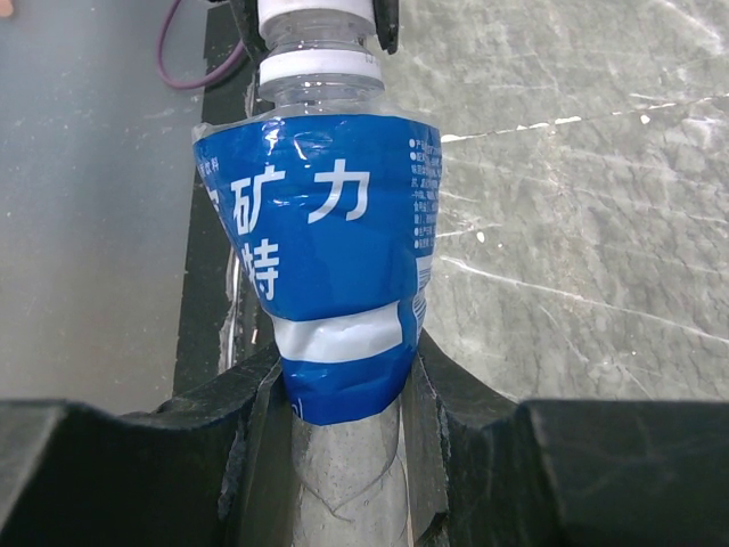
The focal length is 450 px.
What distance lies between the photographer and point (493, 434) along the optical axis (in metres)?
0.042

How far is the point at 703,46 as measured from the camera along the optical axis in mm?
319

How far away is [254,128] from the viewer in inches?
3.53

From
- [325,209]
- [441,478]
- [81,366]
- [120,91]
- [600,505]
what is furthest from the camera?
[120,91]

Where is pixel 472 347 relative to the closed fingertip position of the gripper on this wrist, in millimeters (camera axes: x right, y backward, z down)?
(73, -158, 33)

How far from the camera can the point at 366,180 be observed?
9.1 cm

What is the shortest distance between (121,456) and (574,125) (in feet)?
1.173

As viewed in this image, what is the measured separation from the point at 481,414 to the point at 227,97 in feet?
1.438

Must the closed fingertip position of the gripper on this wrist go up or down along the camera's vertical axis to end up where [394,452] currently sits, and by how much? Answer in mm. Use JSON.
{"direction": "down", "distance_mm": 22}

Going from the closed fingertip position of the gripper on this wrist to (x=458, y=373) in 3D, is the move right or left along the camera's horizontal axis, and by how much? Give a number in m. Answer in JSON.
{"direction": "right", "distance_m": 0.023}

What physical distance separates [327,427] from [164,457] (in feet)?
0.169

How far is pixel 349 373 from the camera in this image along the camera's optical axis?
0.091 metres

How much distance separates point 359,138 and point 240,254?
0.035 meters

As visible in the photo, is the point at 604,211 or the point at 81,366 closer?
the point at 604,211

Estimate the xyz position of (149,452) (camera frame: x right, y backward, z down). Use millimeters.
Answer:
(-23, -47, 19)

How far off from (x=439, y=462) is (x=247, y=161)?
0.216ft

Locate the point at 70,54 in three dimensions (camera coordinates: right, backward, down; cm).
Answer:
(-35.9, -52.6, -25.8)

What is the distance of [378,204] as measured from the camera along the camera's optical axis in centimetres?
9.3

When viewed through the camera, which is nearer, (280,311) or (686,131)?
(280,311)

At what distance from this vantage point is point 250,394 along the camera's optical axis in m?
0.083

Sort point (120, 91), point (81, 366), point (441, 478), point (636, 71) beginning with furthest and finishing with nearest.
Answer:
point (120, 91), point (81, 366), point (636, 71), point (441, 478)

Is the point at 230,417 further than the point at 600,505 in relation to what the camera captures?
Yes

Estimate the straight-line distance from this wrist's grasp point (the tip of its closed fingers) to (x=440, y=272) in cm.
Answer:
18.8

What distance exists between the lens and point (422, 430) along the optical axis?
88mm

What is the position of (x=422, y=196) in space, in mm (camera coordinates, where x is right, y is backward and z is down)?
(11, -103, -17)

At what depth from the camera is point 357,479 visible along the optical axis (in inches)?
3.73

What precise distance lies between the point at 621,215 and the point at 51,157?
55.8 cm
